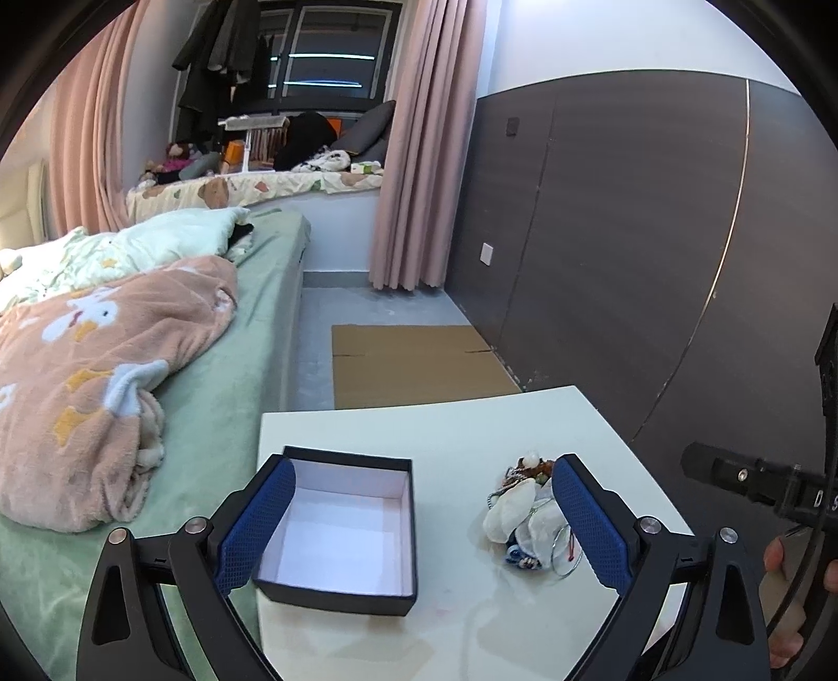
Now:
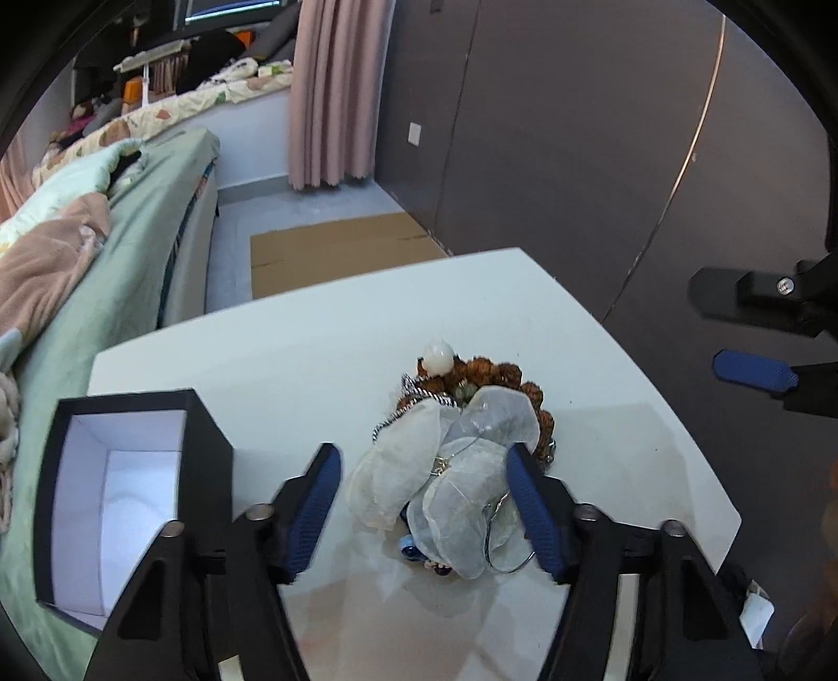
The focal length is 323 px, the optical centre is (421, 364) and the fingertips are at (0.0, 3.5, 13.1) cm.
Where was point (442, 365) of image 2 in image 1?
[533, 463]
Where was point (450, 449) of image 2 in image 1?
[537, 503]
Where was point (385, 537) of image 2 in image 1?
[494, 552]
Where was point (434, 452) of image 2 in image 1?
[531, 504]
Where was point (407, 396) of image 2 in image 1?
[511, 478]
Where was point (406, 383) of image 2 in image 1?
[510, 471]
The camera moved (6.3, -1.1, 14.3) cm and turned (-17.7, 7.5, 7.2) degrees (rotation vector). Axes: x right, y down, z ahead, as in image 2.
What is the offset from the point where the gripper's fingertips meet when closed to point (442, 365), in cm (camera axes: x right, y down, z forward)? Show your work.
Match in image 1: (533, 463)
Lens distortion: too large to triangulate
Depth ≈ 16.8 cm
Right of the camera = (x - centre x) * depth / focal length = (442 - 421) * 16.8 / 323 = 1.1 cm
Down from the camera = (y - centre y) * depth / focal length = (365 - 364) * 16.8 / 323 = 0.1 cm
From the fingertips = (right, down, depth) - fingertips = (1.1, 0.1, 16.8) - (0.0, 3.5, 13.1) = (1.1, -3.4, 3.7) cm
Between the fingers? no
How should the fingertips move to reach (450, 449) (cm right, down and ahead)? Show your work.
Match in image 1: (537, 503)
Lens distortion: too large to triangulate
Depth ≈ 13.6 cm
Right of the camera = (x - centre x) * depth / focal length = (450 - 421) * 13.6 / 323 = 1.2 cm
Down from the camera = (y - centre y) * depth / focal length = (449 - 364) * 13.6 / 323 = 3.6 cm
From the fingertips = (right, down, depth) - fingertips = (1.2, 3.6, 13.6) - (0.0, 3.5, 13.1) = (1.2, 0.1, 0.5) cm
Between the fingers? yes
